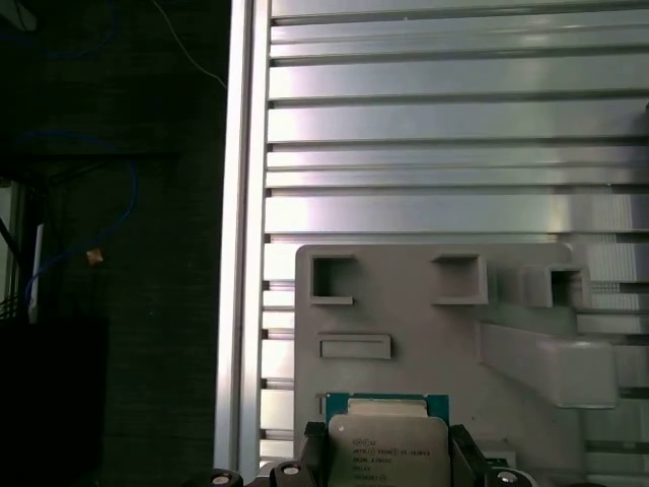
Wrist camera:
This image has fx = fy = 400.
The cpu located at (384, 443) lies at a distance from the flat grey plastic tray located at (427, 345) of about 20.4 cm.
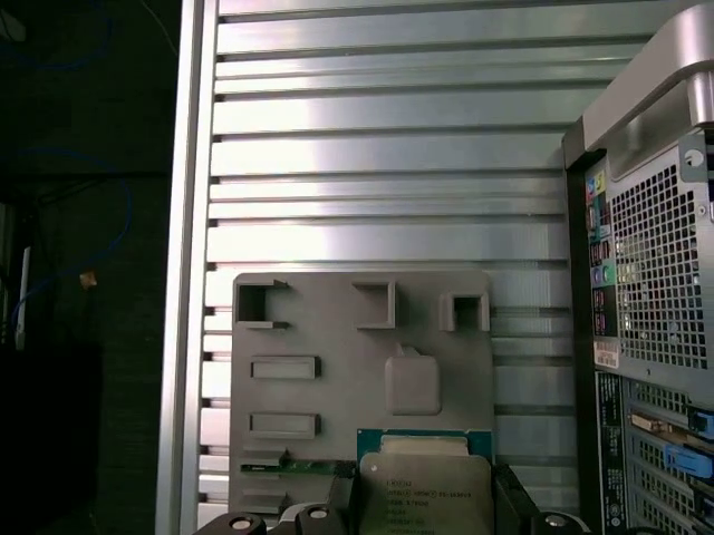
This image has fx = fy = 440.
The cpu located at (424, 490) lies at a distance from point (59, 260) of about 147.3 cm.
